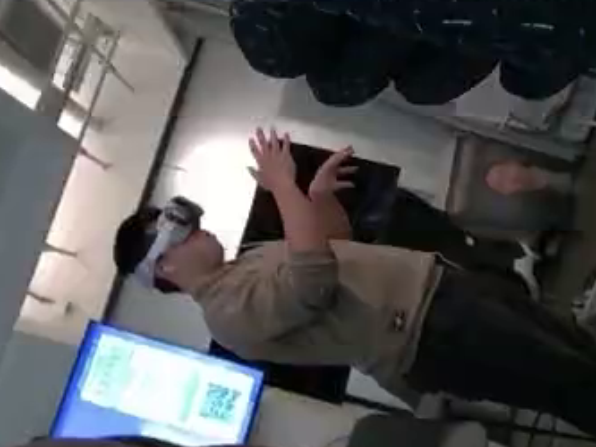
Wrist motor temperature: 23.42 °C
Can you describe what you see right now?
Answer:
The view is tipped sideways and shows someone in a headset and a tan top holding both hands up in an indoor room, with a lit screen nearby and a row of dark rounded shapes along one edge.
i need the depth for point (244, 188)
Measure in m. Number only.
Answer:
4.05
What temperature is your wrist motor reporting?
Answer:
23.42 °C
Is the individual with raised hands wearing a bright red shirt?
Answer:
No, it's tan.
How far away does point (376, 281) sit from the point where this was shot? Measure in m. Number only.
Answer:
1.64
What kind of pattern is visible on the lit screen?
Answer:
It shows a square black-and-white QR code.
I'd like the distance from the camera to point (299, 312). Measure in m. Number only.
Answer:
1.56
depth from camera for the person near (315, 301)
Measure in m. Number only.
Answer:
1.53
